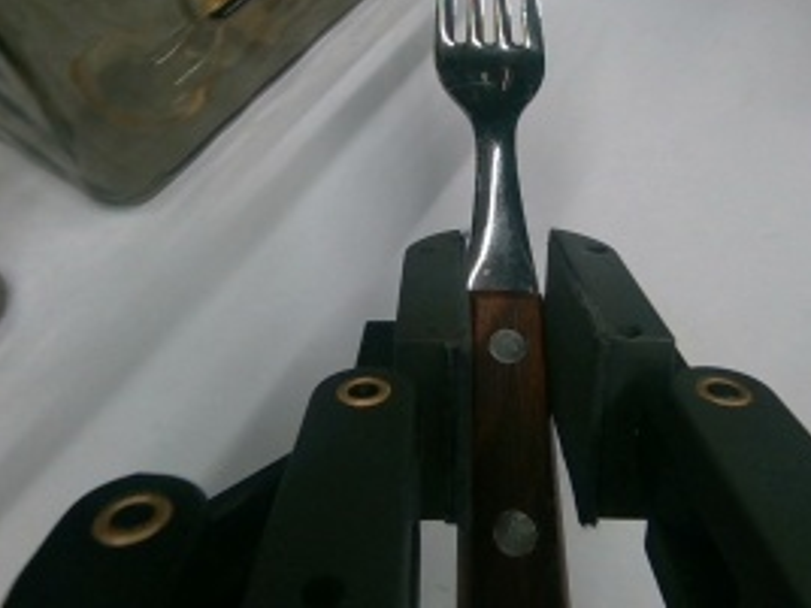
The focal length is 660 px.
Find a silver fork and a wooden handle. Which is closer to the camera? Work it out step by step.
Silver fork: pixel (491, 55), depth ≈ 14.3 cm
Wooden handle: pixel (509, 524), depth ≈ 7.9 cm
Comparison: 7.9 < 14.3
Closer to the camera: wooden handle
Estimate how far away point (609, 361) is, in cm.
7.4
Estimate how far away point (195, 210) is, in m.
0.160
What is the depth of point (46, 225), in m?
0.154
